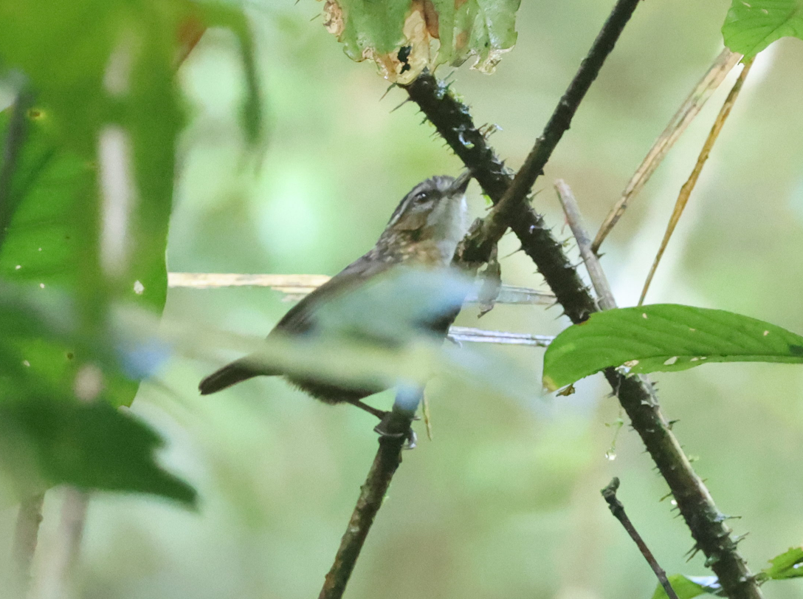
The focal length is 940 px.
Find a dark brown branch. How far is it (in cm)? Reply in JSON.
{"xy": [585, 246], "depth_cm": 37.1}
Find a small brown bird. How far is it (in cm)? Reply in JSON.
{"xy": [393, 248], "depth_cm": 42.2}
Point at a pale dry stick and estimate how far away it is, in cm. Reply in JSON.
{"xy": [318, 279], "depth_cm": 39.4}
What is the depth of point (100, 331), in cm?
20.0
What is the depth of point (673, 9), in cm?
56.0
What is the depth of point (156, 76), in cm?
20.4
